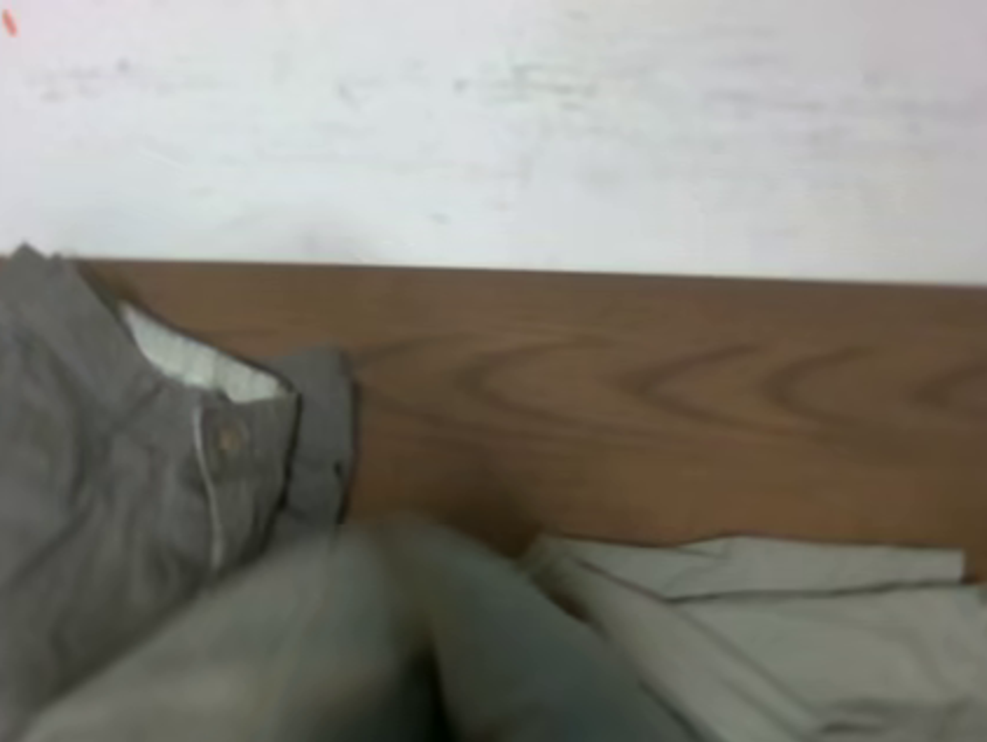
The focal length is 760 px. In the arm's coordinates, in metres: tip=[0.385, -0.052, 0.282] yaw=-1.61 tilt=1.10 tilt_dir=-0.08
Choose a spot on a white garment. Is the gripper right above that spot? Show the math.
White garment: pixel (850, 665)
Spot straight below the gripper: below the image
Offset right in the image ≈ 0.212 m
Offset up in the image ≈ 0.107 m
Image right, in the arm's axes = (cos(yaw), sin(yaw)) = (cos(-1.61), sin(-1.61)) = (-0.039, -0.999)
Image up, in the arm's axes = (-sin(yaw), cos(yaw)) = (0.999, -0.039)
Move = offset right · image right + offset up · image up = 0.212 · (-0.039, -0.999) + 0.107 · (0.999, -0.039) = (0.099, -0.216) m
New position = tip + move = (0.385, -0.052) + (0.099, -0.216) = (0.484, -0.268) m
Length of the move = √(0.099² + (-0.216)²) = 0.238 m
Lined up (within 0.02 m)? 0.238 ≥ 0.02, so no
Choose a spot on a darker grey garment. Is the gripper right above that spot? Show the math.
Darker grey garment: pixel (8, 499)
Spot straight below the gripper: below the image
Offset right in the image ≈ -0.223 m
Offset up in the image ≈ 0.162 m
Image right, in the arm's axes = (cos(yaw), sin(yaw)) = (cos(-1.61), sin(-1.61)) = (-0.039, -0.999)
Image up, in the arm's axes = (-sin(yaw), cos(yaw)) = (0.999, -0.039)
Move = offset right · image right + offset up · image up = -0.223 · (-0.039, -0.999) + 0.162 · (0.999, -0.039) = (0.171, 0.216) m
New position = tip + move = (0.385, -0.052) + (0.171, 0.216) = (0.556, 0.164) m
Length of the move = √(0.171² + 0.216²) = 0.275 m
Lined up (within 0.02 m)? 0.275 ≥ 0.02, so no
